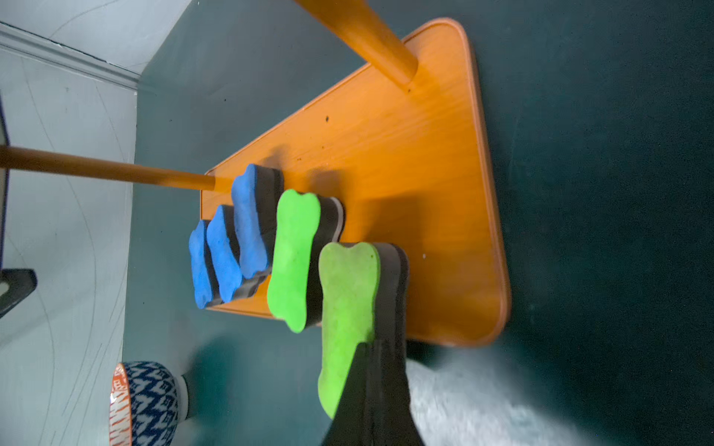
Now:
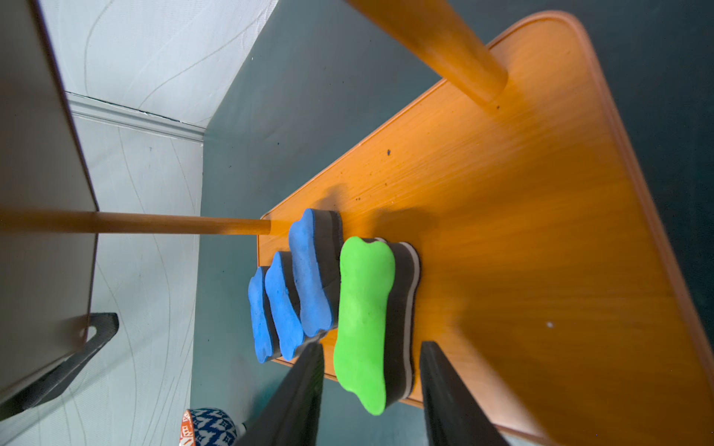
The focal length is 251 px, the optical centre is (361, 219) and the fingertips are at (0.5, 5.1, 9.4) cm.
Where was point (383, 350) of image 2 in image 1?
[306, 281]
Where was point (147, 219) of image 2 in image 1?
[72, 160]
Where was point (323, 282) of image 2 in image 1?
[261, 230]
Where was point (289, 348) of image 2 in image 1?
[228, 291]
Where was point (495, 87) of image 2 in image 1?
[407, 73]
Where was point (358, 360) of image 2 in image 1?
[287, 291]
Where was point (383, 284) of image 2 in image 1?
[310, 228]
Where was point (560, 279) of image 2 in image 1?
[433, 223]
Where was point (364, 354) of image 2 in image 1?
[292, 286]
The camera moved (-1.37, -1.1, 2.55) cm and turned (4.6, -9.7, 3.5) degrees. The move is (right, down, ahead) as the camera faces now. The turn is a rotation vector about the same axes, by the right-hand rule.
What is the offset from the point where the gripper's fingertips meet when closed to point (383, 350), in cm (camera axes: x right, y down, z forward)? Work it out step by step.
Same point in image 1: (306, 281)
Lens distortion: small
Without the rotation = (306, 281) rotated by (-4.6, 9.7, -3.5) degrees = (353, 303)
Parallax in y = 303 - 350 = -47 px
Pixels from centre = 303 - 219 = 84 px
Depth = (focal length · move down - pixels from centre · move ahead) / parallax = (251 · (-1.1) - 84 · 2.55) / (-47) = (-276.1 - 214.2) / (-47) = -490.3 / (-47) = 10.4 cm
Right of the camera ≈ 0.9 cm
Down from the camera ≈ 5.1 cm
Offset = (right, down, depth) - fingertips = (0.9, 5.1, 10.4) - (0.5, 5.1, 9.4) = (0.4, 0.0, 1.0) cm
Would closing now pinch that exact spot? maybe
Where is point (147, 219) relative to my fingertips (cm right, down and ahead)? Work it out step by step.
Same point in image 1: (72, 160)
Lens distortion: small, but non-square pixels can throw off triangulation
Estimated depth ≈ 19.4 cm
Right of the camera = (x - centre x) · depth / focal length = (147 - 361) · 19.4 / 251 = -16.5 cm
Down from the camera = (y - centre y) · depth / focal length = (219 - 219) · 19.4 / 251 = 0.0 cm
Offset = (right, down, depth) - fingertips = (-16.5, 0.0, 19.4) - (0.5, 5.1, 9.4) = (-17.0, -5.1, 10.0) cm
Would closing now pinch that exact spot? no
